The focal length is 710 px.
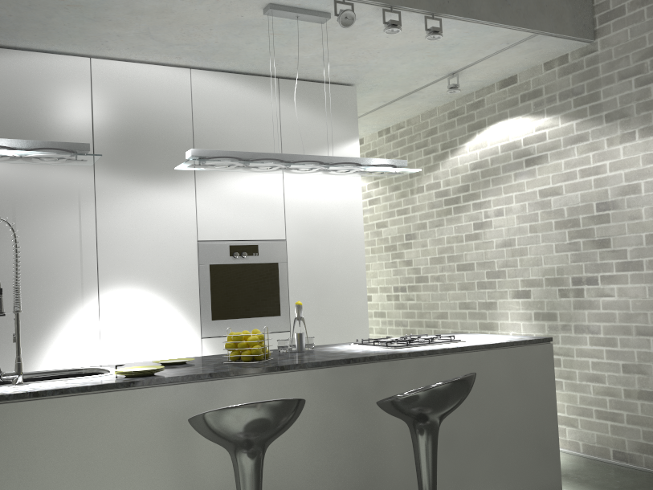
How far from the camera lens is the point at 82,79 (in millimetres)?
4862

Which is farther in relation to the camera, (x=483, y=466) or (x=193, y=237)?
(x=193, y=237)

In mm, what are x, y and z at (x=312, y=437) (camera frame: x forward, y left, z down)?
(3362, 68, 911)

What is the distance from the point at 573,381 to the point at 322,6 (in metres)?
3.24

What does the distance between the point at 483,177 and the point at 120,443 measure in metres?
4.14

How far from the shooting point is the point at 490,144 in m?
6.08

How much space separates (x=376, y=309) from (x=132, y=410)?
4935mm

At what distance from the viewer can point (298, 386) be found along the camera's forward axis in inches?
132

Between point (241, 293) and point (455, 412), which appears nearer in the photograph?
point (455, 412)

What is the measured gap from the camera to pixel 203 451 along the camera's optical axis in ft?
10.2

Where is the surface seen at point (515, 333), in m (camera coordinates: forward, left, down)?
(5.83, -1.55, 0.73)

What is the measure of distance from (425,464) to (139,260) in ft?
8.80

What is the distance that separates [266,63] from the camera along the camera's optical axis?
17.2 feet

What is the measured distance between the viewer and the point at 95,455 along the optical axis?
2905 mm

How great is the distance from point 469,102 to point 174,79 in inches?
103

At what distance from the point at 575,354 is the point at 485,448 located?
1765 millimetres

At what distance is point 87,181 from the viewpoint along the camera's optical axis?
4.83 m

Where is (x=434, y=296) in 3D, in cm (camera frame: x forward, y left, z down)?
(679, -104, 49)

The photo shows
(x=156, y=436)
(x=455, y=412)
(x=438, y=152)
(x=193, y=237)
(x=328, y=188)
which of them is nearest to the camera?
(x=156, y=436)

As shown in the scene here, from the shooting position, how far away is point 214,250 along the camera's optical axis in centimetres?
520

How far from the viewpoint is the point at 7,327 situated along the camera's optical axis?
4.52m

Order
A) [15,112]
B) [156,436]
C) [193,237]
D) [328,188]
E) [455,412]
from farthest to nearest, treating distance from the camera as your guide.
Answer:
[328,188], [193,237], [15,112], [455,412], [156,436]

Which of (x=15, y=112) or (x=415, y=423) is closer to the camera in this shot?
(x=415, y=423)
